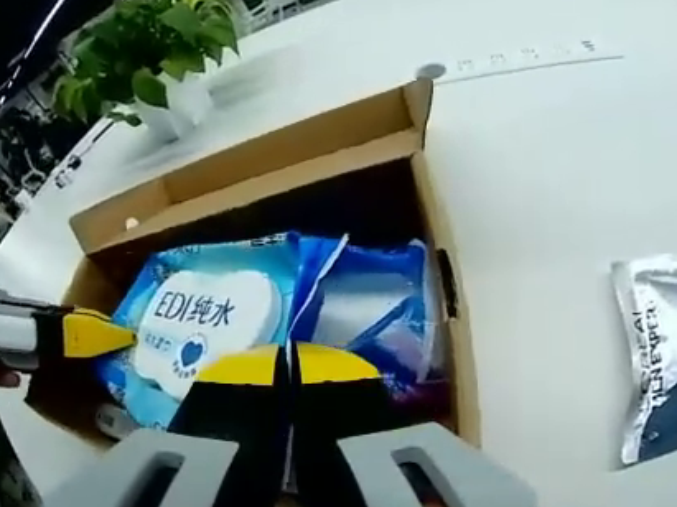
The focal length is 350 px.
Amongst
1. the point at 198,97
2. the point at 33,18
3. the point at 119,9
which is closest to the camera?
the point at 119,9

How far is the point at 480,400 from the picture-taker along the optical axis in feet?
0.547

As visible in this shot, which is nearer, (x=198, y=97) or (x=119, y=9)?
(x=119, y=9)

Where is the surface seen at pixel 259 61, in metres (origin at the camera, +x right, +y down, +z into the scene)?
(-0.166, -0.419, 0.663)

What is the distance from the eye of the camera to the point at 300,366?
0.100m

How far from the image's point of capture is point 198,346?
5.88 inches

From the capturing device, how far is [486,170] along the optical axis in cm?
25.3

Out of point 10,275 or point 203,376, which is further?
point 10,275

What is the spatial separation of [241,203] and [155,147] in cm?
54.6

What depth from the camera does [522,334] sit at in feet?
0.579

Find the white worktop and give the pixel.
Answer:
(583,135)

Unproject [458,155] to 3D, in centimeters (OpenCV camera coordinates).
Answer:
(10.4, -7.8, 27.4)

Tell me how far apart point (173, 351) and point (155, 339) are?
2.0 cm

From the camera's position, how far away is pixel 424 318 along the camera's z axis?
0.158 meters

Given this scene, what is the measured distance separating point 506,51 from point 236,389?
0.431 m

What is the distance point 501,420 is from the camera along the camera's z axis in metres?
0.155

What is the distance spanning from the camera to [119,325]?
0.636 feet

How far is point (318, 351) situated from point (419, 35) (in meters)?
0.499
